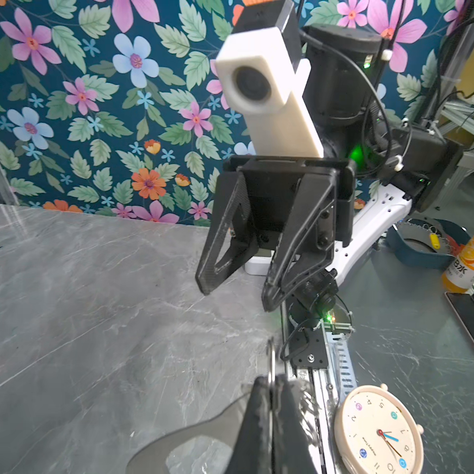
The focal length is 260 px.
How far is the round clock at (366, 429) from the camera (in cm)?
41.7
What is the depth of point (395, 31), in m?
0.518
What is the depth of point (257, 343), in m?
0.509
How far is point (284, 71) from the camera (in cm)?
13.8
